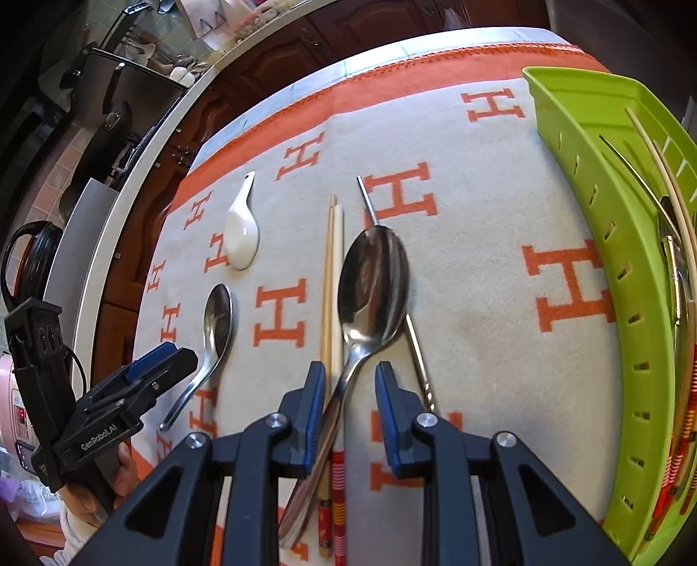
Prompt: What's the spatial distance between the thin metal chopstick at pixel (416,348) and the long steel spoon at pixel (370,296)?
Response: 3.3 centimeters

Prompt: Say the depth of the thin metal chopstick at pixel (416,348).
Response: 12.3 centimeters

Prompt: Find the distance between the long steel spoon at pixel (370,296) and the camera.
Response: 12.6 centimeters

